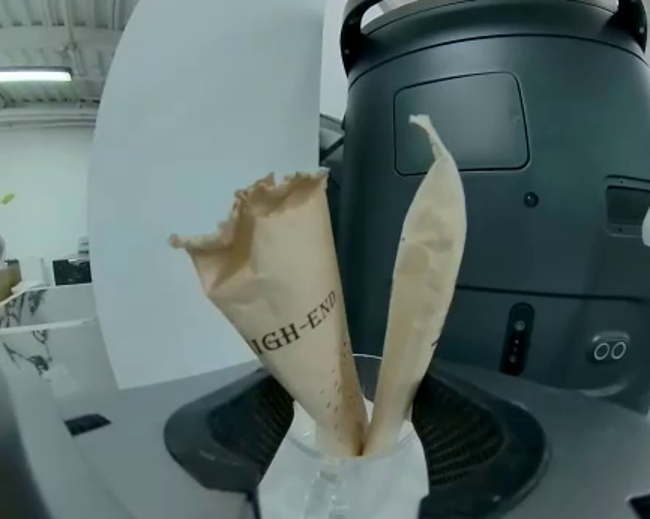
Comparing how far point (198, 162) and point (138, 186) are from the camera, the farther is point (198, 162).
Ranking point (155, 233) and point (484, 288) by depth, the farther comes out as point (484, 288).
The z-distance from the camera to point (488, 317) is 21.5 centimeters.
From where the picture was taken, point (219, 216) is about 21.8 centimeters away.
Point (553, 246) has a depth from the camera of 16.9 centimeters.
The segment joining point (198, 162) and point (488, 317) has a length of 34.4 centimeters.
